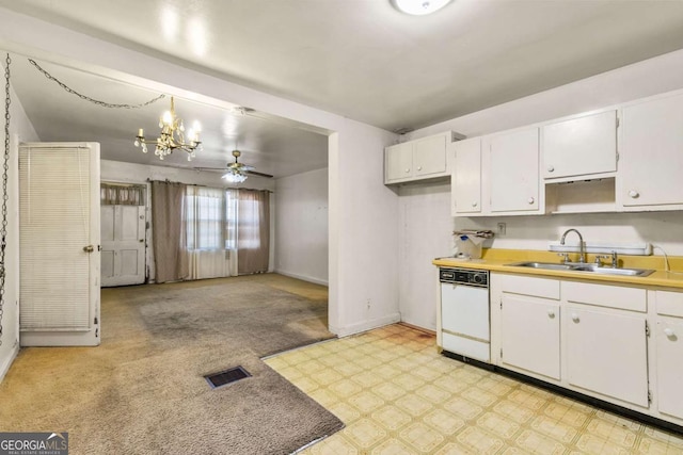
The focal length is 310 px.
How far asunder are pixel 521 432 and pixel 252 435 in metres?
1.64

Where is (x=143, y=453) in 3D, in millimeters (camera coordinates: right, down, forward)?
(-1091, 1247, 1710)

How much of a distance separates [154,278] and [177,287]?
32.2 inches

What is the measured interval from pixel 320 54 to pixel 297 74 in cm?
37

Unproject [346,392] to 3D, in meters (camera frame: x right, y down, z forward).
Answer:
(0.04, 1.26, 2.37)

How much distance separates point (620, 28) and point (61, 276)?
5.20 metres

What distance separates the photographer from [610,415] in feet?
6.82

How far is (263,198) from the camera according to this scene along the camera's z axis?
27.1 ft

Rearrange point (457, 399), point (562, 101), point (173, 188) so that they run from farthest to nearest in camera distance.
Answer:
point (173, 188) > point (562, 101) > point (457, 399)

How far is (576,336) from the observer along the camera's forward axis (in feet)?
7.26

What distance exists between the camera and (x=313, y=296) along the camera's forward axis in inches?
223

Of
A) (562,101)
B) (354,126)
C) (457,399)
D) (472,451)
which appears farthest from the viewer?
(354,126)

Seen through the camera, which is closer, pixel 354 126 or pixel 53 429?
pixel 53 429

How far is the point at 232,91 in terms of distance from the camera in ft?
8.99

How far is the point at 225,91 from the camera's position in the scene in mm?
2699

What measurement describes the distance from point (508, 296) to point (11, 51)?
3909 millimetres

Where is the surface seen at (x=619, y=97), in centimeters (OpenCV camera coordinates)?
(222, -104, 248)

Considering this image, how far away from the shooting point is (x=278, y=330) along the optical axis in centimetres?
376

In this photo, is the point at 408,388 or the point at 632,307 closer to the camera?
the point at 632,307

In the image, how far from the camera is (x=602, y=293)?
210 centimetres

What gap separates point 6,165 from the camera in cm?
267

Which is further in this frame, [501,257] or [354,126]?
[354,126]

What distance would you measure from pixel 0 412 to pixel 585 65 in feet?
16.1
